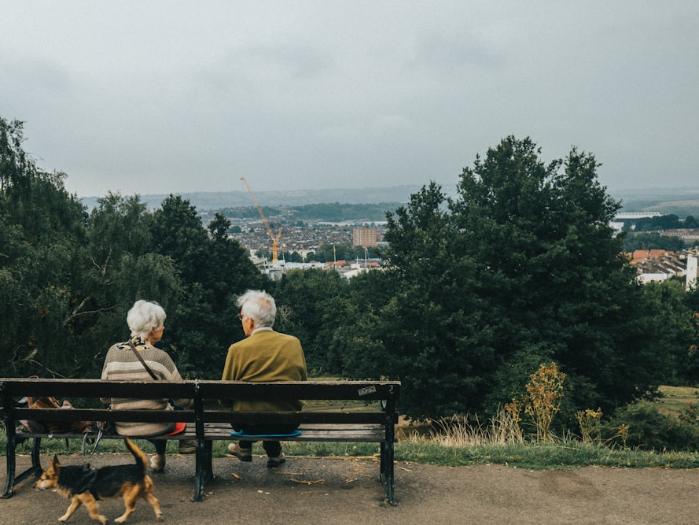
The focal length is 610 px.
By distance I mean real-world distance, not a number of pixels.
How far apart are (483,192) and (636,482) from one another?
2673cm

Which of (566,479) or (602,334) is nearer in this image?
(566,479)

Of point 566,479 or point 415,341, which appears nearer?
point 566,479

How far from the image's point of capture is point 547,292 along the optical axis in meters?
26.3

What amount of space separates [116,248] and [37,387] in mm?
21478

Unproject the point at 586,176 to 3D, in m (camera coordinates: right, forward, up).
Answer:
(11.66, 29.43, 4.20)

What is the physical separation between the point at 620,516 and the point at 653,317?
2648 cm

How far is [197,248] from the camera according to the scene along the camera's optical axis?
3794cm

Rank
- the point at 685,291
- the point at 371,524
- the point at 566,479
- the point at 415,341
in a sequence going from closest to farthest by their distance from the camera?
1. the point at 371,524
2. the point at 566,479
3. the point at 415,341
4. the point at 685,291

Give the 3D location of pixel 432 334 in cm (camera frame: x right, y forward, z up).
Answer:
(332, 2426, -291)

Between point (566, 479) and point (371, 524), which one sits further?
point (566, 479)

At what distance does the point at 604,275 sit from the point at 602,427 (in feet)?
56.5

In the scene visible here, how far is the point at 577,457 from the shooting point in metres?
5.64

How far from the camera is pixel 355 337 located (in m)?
24.9

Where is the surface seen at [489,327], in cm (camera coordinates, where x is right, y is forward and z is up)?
(573, 2465, -267)

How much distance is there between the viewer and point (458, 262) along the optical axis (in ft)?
83.8

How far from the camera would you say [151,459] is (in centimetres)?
544

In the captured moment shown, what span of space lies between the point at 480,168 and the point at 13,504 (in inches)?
1145

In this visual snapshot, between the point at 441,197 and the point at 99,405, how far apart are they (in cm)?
2097

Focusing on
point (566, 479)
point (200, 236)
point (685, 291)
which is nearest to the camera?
point (566, 479)

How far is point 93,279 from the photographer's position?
23.2 m

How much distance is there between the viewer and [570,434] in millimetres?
7151

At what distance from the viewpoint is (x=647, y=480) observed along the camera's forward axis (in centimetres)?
518
